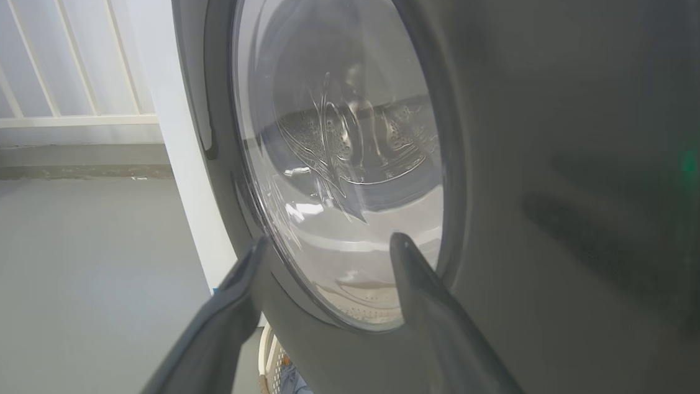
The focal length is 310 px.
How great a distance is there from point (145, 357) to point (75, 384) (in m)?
0.116

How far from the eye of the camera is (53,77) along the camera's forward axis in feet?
3.369

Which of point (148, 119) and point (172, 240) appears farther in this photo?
point (148, 119)

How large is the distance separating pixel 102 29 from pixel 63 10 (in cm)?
12.5

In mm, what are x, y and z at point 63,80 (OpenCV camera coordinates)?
(-1040, -423, 1037)

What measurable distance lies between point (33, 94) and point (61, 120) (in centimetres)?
12.3

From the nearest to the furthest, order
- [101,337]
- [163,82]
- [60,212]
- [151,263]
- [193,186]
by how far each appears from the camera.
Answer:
1. [163,82]
2. [193,186]
3. [101,337]
4. [151,263]
5. [60,212]

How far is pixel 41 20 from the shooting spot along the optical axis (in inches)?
36.59

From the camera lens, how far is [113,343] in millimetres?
589

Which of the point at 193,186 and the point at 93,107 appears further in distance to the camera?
the point at 93,107

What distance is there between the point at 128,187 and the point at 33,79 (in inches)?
20.25

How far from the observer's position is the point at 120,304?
673 millimetres

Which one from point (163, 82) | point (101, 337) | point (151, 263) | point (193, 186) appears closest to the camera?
point (163, 82)

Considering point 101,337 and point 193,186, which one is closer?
point 193,186

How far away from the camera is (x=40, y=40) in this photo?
37.76 inches

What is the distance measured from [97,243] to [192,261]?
312 millimetres

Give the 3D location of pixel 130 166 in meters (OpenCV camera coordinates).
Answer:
(-0.838, -0.114, 1.136)

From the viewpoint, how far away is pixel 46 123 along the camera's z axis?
1105 millimetres

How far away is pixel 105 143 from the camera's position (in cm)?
123.4

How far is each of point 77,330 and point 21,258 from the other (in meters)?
0.369

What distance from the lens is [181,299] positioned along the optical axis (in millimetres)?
692

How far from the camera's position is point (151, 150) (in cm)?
123.0

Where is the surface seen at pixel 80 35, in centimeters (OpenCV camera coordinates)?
(-92.5, -55.4, 97.6)
